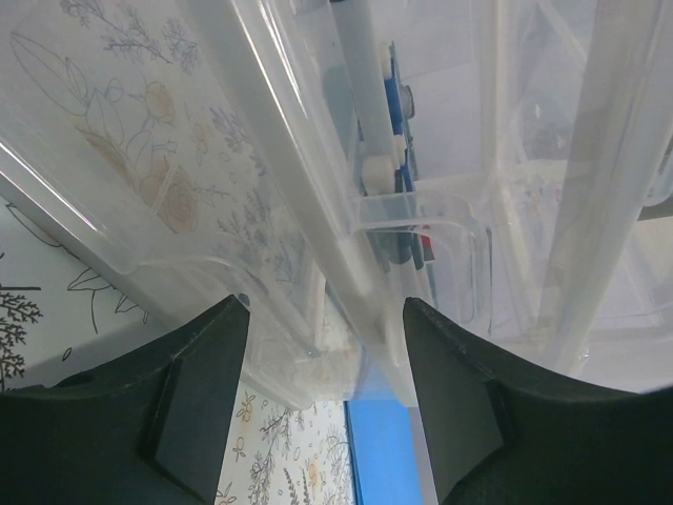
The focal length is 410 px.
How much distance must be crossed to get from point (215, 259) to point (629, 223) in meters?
0.145

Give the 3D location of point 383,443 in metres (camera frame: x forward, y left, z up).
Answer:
(0.441, -0.059, -0.201)

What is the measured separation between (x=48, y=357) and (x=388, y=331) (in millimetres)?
99

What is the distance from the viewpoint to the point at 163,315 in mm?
144

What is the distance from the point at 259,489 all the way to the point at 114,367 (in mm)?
138

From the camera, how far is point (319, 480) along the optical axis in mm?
264

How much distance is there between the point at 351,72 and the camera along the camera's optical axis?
0.124m

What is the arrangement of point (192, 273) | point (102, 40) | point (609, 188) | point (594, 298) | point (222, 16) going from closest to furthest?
point (222, 16), point (609, 188), point (594, 298), point (102, 40), point (192, 273)

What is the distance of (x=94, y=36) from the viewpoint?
0.430 feet

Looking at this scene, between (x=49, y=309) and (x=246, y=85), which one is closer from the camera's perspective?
(x=246, y=85)

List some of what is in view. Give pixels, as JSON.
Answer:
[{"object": "clear drawer", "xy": [315, 179]}]

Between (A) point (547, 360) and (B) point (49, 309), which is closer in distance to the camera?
(B) point (49, 309)

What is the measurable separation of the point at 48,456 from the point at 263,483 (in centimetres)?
16.6

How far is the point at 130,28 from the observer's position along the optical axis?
150 mm

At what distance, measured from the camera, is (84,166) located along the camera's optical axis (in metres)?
0.120

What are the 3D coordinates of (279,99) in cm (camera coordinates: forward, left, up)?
(7.4, 0.9, 2.8)

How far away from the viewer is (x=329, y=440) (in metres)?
0.298

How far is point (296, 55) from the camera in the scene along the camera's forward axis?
75 mm
